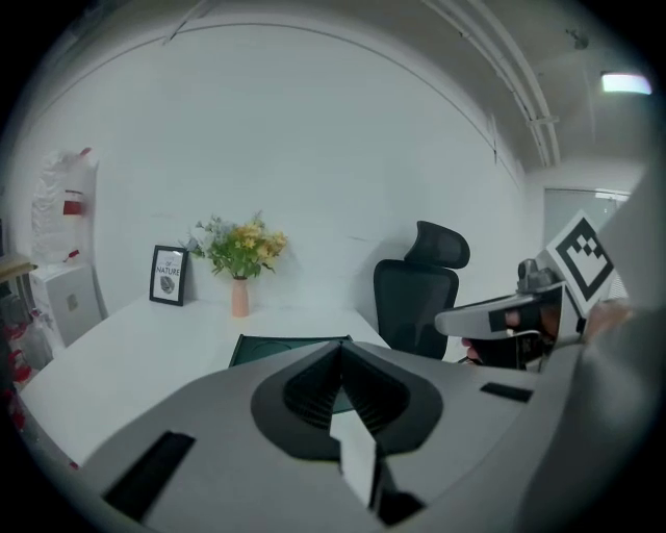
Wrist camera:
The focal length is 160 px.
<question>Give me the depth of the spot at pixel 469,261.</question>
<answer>935 millimeters.</answer>
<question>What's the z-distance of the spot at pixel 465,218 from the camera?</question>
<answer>Around 833 millimeters.</answer>
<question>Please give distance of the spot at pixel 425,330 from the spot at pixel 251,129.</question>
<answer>About 1122 millimeters, straight-line.</answer>
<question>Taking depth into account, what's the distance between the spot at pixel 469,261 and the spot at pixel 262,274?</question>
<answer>I'd say 1300 millimeters.</answer>
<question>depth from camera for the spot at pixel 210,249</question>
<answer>Estimated at 342 millimeters.</answer>
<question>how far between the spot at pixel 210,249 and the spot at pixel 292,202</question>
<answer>Best guess: 309 millimeters.</answer>
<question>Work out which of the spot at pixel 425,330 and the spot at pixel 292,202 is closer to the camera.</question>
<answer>The spot at pixel 292,202 is in front.</answer>
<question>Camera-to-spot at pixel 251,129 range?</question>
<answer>The camera is 415 millimeters from the spot at pixel 251,129.</answer>
